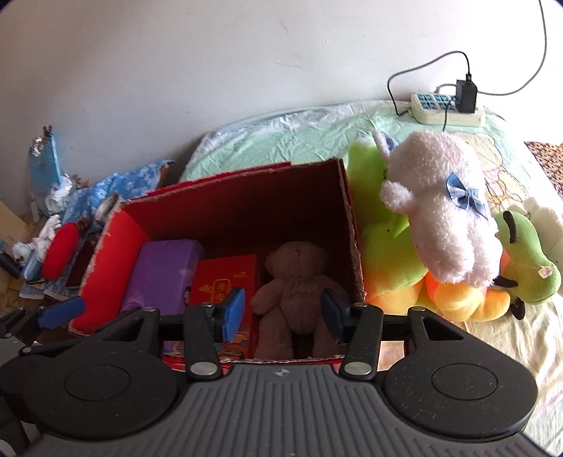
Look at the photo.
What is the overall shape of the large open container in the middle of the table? Rectangular box
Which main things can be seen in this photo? An open box with a purple item, a red item and a plush toy inside, more plush toys beside it, a white power strip with black cables, and a black gripper.
What distance is the white plush at x=447, y=207 from the camera at? Around 13.6cm.
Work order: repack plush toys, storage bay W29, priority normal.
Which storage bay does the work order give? W29
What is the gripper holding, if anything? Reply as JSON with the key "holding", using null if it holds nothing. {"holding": null}
